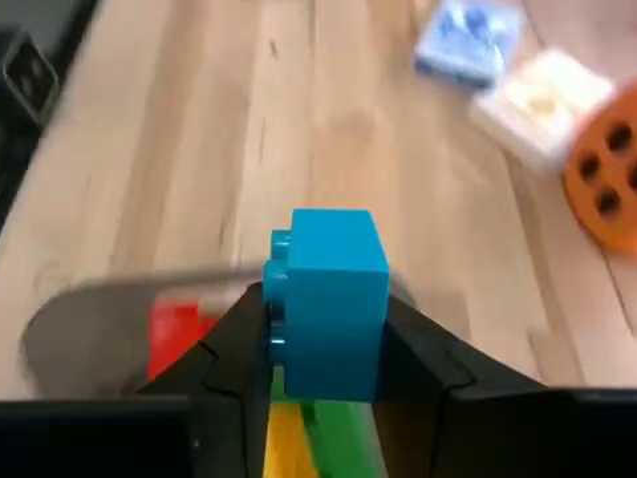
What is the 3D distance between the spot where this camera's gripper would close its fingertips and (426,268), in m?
0.161

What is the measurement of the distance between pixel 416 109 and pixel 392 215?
0.312 feet

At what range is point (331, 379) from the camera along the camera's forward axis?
8.8 cm

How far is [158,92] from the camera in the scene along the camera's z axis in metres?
0.310

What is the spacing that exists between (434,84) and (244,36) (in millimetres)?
156

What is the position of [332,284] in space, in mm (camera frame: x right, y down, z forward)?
(2, 9, 82)

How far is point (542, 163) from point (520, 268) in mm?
76

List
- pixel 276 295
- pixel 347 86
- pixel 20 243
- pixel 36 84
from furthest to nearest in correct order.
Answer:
pixel 347 86 > pixel 36 84 > pixel 20 243 > pixel 276 295

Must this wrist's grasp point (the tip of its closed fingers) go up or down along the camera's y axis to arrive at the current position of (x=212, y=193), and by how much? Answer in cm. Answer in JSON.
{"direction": "up", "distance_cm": 4.7}

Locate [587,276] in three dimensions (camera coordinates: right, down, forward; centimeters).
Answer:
(15.6, 2.2, 26.5)

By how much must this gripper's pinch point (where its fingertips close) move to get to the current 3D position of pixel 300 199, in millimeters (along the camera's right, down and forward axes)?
(-13, -42, 164)

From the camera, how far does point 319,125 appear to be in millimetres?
306

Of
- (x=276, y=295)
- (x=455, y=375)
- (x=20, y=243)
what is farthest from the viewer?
(x=20, y=243)

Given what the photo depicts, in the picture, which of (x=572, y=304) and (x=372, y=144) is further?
(x=372, y=144)

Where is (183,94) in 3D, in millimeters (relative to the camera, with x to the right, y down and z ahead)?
(-100, -106, 310)

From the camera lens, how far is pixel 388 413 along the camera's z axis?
83 millimetres

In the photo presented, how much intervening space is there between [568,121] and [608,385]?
16.8 cm

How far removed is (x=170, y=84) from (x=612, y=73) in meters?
0.344

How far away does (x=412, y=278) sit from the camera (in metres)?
0.255

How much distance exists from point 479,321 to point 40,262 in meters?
0.252

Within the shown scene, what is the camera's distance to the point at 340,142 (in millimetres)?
300

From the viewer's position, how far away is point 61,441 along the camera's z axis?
33mm

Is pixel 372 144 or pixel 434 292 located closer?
pixel 434 292

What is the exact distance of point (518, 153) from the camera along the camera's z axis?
0.299 m

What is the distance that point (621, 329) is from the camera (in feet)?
0.822

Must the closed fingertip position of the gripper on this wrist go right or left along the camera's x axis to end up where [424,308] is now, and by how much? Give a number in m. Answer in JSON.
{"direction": "right", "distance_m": 0.057}
